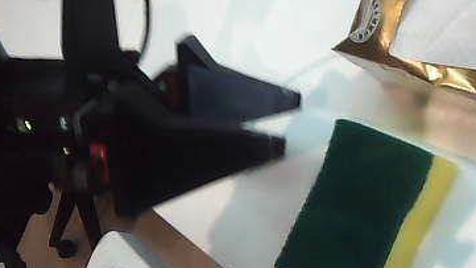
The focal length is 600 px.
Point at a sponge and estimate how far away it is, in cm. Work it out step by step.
Pixel: (377, 194)
Endpoints: (306, 202), (416, 250)
Size in pixels = sqrt((416 - 306)^2 + (250 - 202)^2) = 120 px
Real size ≈ 7.0 cm
Distance = focal length * real size / size in pixels = 600 * 7.0 / 120 = 35.0 cm
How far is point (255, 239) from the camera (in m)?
0.432
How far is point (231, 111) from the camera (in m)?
0.352
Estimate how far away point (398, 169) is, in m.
0.318
